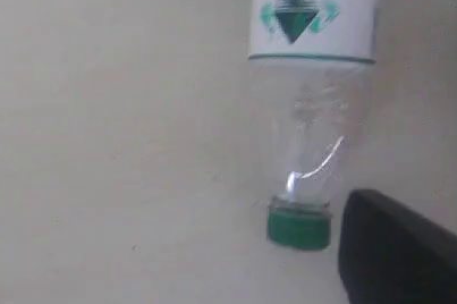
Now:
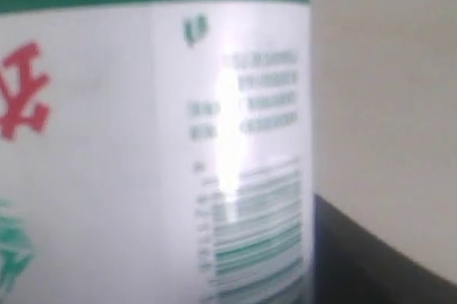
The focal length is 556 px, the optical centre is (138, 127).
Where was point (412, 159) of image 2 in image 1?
out of view
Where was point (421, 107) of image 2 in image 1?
out of view
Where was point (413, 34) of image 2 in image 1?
[18, 275]
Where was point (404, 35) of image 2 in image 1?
[12, 279]
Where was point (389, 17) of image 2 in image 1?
out of view
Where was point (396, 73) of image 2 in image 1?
out of view
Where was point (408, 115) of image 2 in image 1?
out of view
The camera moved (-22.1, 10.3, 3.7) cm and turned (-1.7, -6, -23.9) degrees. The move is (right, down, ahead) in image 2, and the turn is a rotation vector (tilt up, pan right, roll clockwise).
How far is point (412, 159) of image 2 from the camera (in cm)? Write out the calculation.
Match in image 1: out of view, so can't triangulate
Depth by eye ≈ 31.4 cm
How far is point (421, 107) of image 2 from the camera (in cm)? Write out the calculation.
Match in image 1: out of view, so can't triangulate
Depth by eye ≈ 31.5 cm
